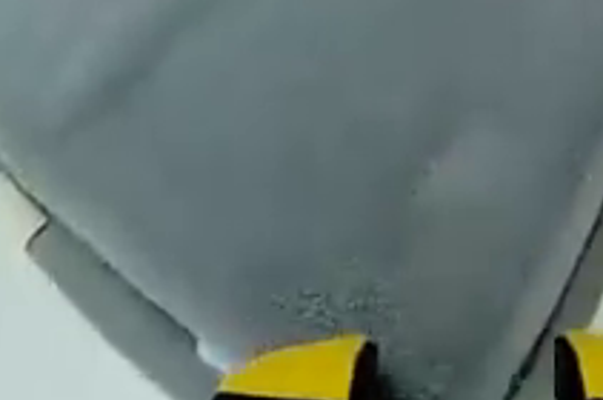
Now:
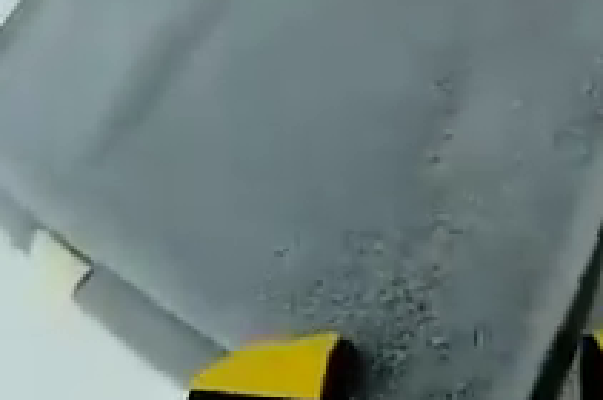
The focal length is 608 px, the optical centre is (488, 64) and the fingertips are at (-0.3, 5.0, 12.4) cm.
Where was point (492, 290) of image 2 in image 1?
[461, 317]
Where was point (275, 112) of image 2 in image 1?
[267, 110]
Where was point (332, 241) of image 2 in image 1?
[309, 252]
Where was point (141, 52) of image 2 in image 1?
[134, 17]
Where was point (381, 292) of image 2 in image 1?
[354, 304]
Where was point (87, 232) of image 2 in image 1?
[55, 192]
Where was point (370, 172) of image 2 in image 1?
[356, 191]
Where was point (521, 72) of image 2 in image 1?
[510, 121]
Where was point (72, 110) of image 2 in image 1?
[53, 56]
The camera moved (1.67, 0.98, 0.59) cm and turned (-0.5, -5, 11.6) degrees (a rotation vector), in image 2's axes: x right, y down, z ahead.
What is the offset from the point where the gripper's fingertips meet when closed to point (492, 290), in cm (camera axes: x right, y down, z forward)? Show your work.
Same point in image 1: (461, 317)
Lens distortion: large, but it has little effect on this depth
Without the rotation = (461, 317) rotated by (0.5, 5, -11.6) degrees = (565, 307)
Parallax in x = 565 - 492 = 73 px
Pixels from centre = 565 - 488 = 77 px
Depth = (focal length * move right - pixels from centre * move ahead) / parallax = (608 * 1.67 - 77 * 0.59) / 73 = (1015.36 - 45.43) / 73 = 969.93 / 73 = 13.3 cm
Right of the camera ≈ 0.1 cm
Down from the camera ≈ 5.2 cm
From the fingertips = (right, down, depth) - fingertips = (0.1, 5.2, 13.3) - (-0.3, 5.0, 12.4) = (0.4, 0.2, 0.9) cm
Is that point where the fingertips would close? maybe
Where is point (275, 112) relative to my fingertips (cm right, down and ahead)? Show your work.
Same point in image 1: (267, 110)
Lens distortion: small
Without the rotation = (267, 110) rotated by (0.5, 5, -11.6) degrees = (338, 141)
Parallax in x = 338 - 275 = 63 px
Pixels from centre = 338 - 488 = -150 px
Depth = (focal length * move right - pixels from centre * move ahead) / parallax = (608 * 1.67 - (-150) * 0.59) / 63 = (1015.36 - (-88.5)) / 63 = 1103.86 / 63 = 17.5 cm
Right of the camera ≈ -6.4 cm
Down from the camera ≈ 1.5 cm
From the fingertips = (right, down, depth) - fingertips = (-6.4, 1.5, 17.5) - (-0.3, 5.0, 12.4) = (-6.1, -3.5, 5.1) cm
Is that point where the fingertips would close? no
